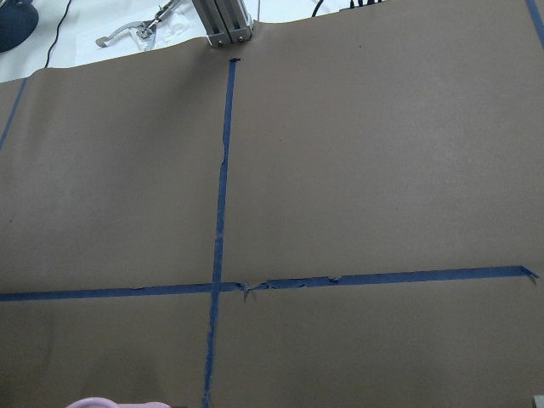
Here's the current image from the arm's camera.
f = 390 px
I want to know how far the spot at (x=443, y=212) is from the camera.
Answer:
41.0 cm
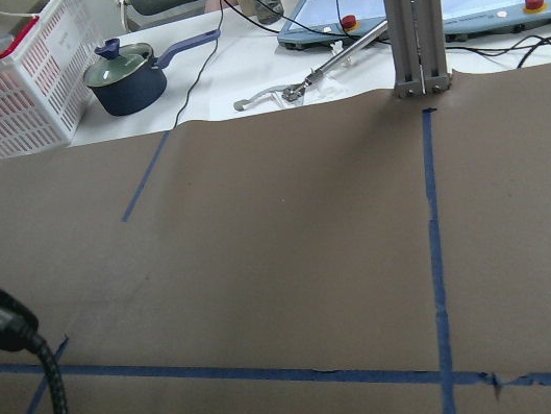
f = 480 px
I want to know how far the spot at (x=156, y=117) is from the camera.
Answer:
103.4 cm
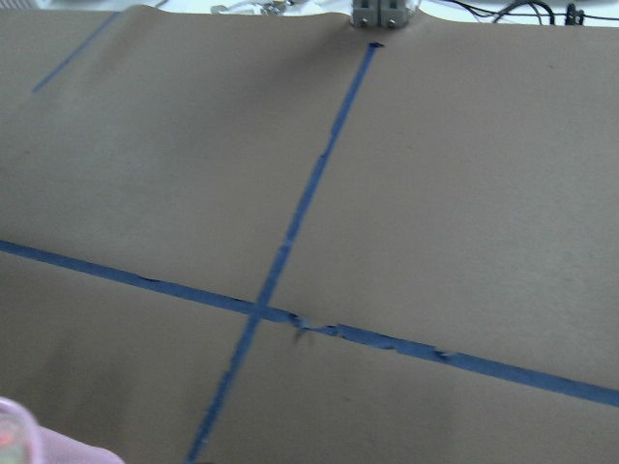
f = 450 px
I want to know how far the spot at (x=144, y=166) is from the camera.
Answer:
36.9 cm
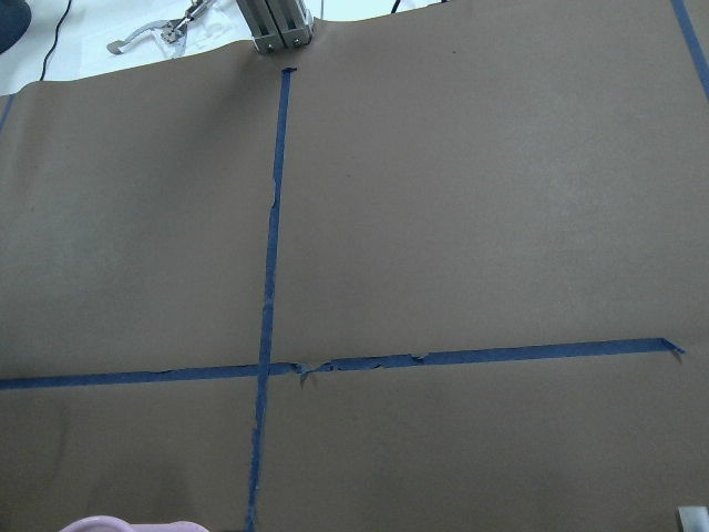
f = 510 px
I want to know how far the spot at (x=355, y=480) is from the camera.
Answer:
37.7 cm
